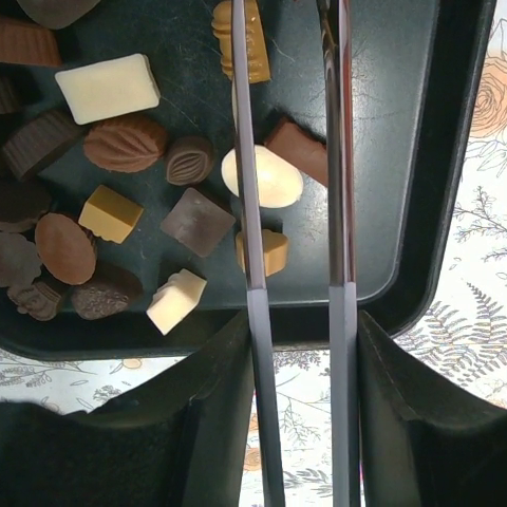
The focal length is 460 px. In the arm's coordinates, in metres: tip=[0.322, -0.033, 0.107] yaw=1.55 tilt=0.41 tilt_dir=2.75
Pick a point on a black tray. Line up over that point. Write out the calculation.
Black tray: at (419, 39)
Spot straight below the gripper: (278, 205)
Error right in the image ≈ 0.066 m
Error up in the image ≈ 0.078 m
Image right, in the arm's axes = (cos(yaw), sin(yaw)) = (cos(1.55), sin(1.55)) = (0.021, 1.000)
Image up, in the arm's axes = (-sin(yaw), cos(yaw)) = (-1.000, 0.021)
Move = error right × image right + error up × image up = 0.066 × (0.021, 1.000) + 0.078 × (-1.000, 0.021) = (-0.077, 0.068) m
New position = tip + move = (0.322, -0.033) + (-0.077, 0.068) = (0.245, 0.035) m
Length of the move = √((-0.077)² + 0.068²) = 0.103 m
Lined up before moving (within 0.02 m)? 0.103 ≥ 0.02, so no
